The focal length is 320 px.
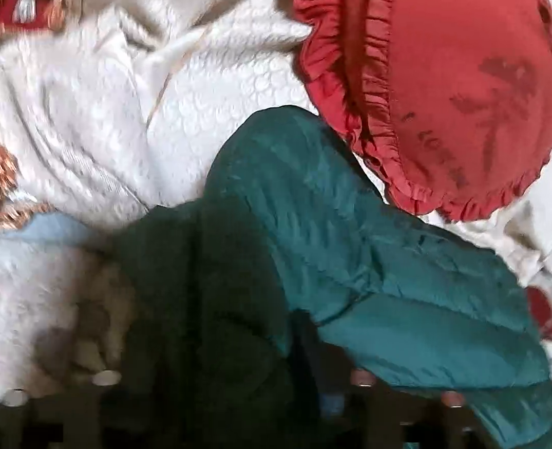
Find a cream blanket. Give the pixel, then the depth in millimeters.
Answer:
(113, 113), 140 millimeters

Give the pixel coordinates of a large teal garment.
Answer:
(379, 262)

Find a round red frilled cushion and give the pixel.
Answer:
[456,67]

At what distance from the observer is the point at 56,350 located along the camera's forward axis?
9.9 cm

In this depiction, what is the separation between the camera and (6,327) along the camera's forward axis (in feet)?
0.303

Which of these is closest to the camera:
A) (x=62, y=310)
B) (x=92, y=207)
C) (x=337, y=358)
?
(x=337, y=358)

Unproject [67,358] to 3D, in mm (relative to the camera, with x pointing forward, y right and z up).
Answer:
(102, -86, -56)

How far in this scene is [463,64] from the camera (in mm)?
207

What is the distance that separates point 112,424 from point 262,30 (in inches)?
10.04

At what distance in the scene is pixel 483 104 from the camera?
0.760 feet

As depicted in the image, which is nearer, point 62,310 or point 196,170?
point 62,310

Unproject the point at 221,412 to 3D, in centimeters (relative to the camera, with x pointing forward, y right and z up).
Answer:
(7.6, -1.4, -5.2)

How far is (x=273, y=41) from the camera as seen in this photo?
0.224 m

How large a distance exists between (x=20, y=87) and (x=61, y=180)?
0.195ft

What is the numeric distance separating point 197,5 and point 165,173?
0.458 ft

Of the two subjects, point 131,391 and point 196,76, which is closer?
point 131,391

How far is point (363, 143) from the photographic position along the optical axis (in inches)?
10.96

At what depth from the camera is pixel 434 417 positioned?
0.065 metres

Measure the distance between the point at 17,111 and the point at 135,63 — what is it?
9.6 cm

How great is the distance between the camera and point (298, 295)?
5.88 inches
